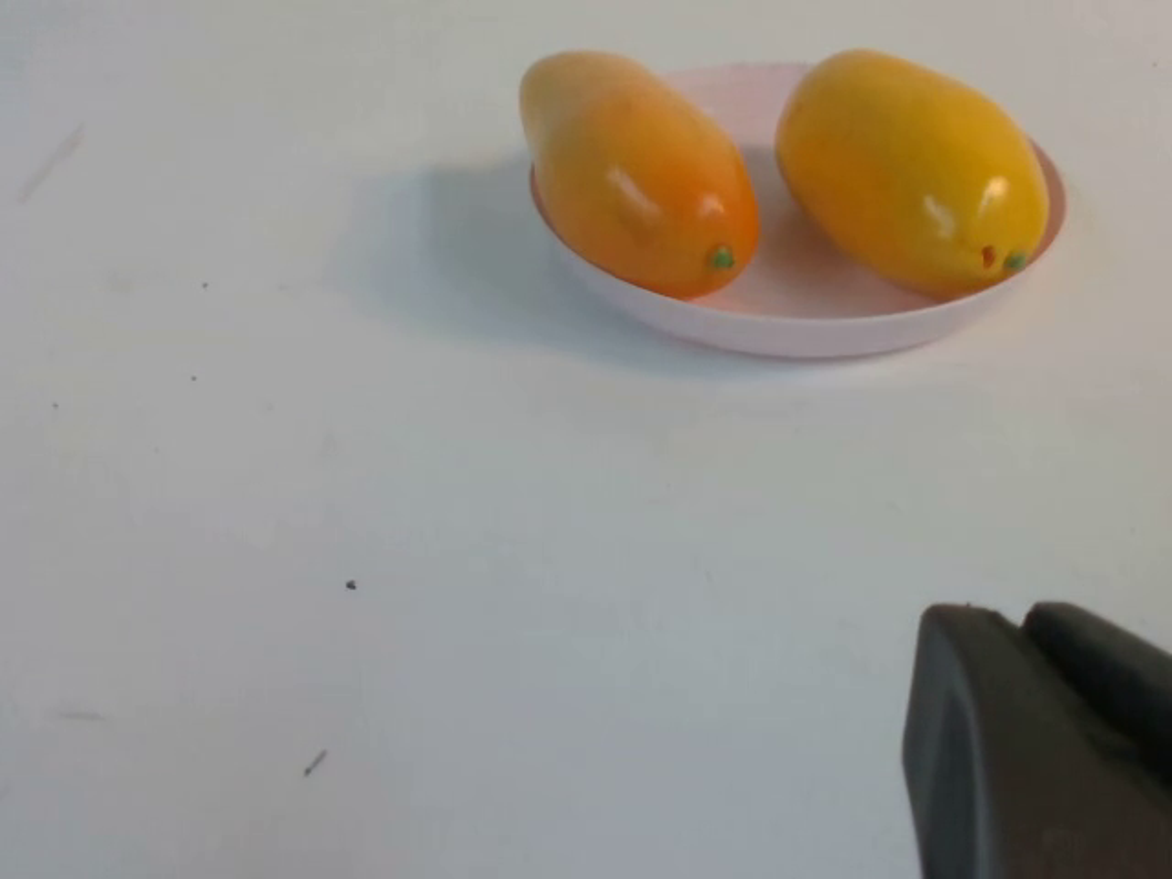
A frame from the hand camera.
**What would you say the width of the mango at (918,174) is? Use inches.**
2.5 inches wide.

**If I'm looking through this camera, how far away is the mango at (918,174)? Use inches.**
Estimated at 13.3 inches.

**Range to the pink plate? Use inches.**
14.5 inches or so.

